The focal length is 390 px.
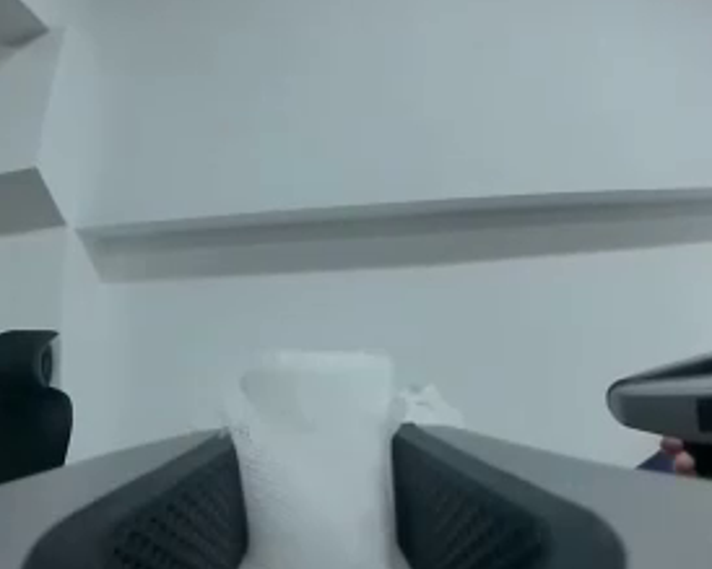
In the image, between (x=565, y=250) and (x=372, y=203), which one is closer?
(x=372, y=203)

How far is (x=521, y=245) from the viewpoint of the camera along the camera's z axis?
1.177 m

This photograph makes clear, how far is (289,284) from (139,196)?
51.7 cm

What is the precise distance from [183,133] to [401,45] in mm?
718

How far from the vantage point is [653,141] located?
1.053m

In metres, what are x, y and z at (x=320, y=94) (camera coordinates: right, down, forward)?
(-0.094, -0.548, 1.047)

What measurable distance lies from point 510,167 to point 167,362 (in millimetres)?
1154

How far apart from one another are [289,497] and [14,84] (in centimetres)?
145.9

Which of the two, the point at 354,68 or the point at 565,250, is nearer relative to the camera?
the point at 354,68

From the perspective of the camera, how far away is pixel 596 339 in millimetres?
1154

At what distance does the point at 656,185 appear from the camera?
1036 millimetres

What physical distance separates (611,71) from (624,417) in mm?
1330

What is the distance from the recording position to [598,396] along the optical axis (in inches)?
44.75

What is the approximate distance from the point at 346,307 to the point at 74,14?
140.8cm

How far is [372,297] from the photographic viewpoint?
115.1cm

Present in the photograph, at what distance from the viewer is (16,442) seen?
0.759m

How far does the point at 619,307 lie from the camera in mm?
1165

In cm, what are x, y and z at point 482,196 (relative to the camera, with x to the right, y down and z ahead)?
(34.0, -23.2, 102.1)

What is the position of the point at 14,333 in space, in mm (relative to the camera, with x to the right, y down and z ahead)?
(-930, 161, 850)

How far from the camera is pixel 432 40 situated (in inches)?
42.27

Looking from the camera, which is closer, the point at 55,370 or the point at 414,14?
the point at 55,370
